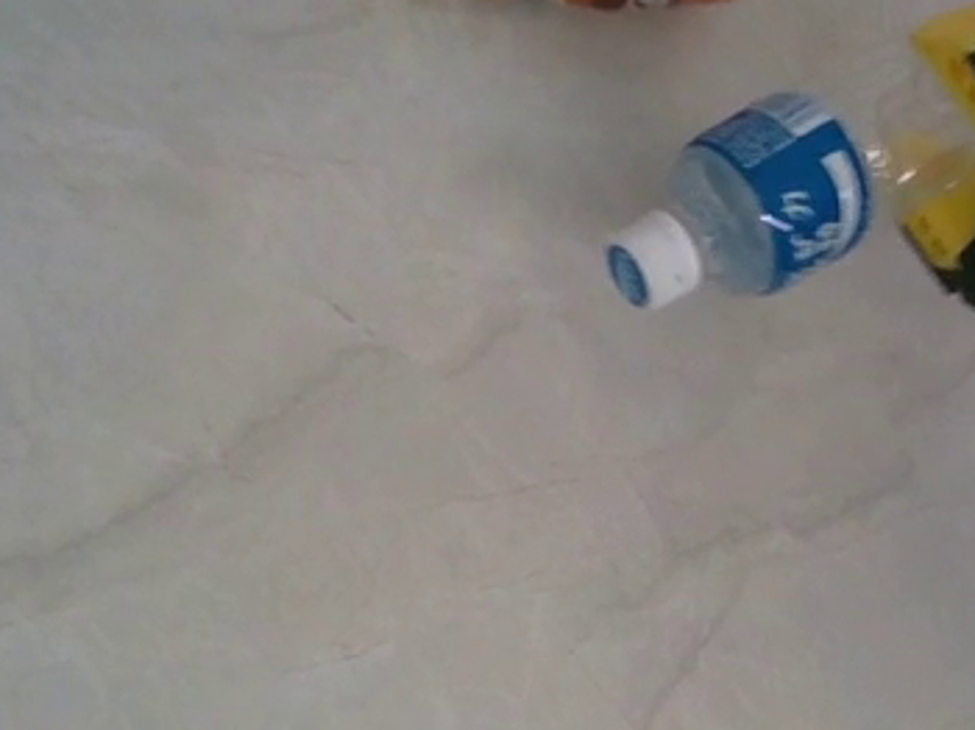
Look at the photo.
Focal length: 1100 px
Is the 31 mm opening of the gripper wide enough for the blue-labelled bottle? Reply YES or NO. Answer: NO
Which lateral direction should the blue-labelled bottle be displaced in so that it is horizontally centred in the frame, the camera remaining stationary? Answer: left
